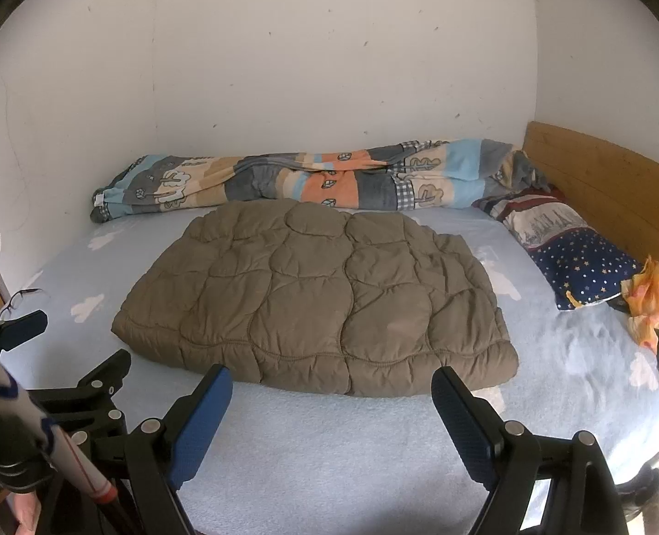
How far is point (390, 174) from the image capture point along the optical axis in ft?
2.854

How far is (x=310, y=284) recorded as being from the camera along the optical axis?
32.6 centimetres

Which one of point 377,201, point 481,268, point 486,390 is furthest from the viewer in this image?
point 377,201

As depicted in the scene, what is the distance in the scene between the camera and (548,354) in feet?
1.096

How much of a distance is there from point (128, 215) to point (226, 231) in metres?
0.783

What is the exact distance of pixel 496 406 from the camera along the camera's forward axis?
272 millimetres

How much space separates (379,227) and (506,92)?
1272mm

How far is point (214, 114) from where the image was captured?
1.174 meters

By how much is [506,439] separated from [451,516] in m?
0.235

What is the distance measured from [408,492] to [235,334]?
0.247 m

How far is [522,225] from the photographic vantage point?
2.391ft

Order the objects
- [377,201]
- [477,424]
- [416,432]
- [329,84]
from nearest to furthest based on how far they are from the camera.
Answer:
[477,424] < [416,432] < [377,201] < [329,84]

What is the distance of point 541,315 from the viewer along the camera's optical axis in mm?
421

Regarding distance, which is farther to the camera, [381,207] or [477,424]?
[381,207]

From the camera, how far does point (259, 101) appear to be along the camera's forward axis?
3.750 ft

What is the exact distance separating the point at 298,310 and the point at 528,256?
2.192 feet

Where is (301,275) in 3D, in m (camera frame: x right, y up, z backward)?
(-0.034, -0.009, -0.337)

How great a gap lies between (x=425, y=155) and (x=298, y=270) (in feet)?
2.509

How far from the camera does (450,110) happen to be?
1097 millimetres

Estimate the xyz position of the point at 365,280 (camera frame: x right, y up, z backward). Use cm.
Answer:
(4.3, -1.5, -33.9)

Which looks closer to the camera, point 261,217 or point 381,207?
point 261,217

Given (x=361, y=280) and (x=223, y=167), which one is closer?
(x=361, y=280)

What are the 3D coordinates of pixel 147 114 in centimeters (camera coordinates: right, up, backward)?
(-95.1, 83.0, -110.6)
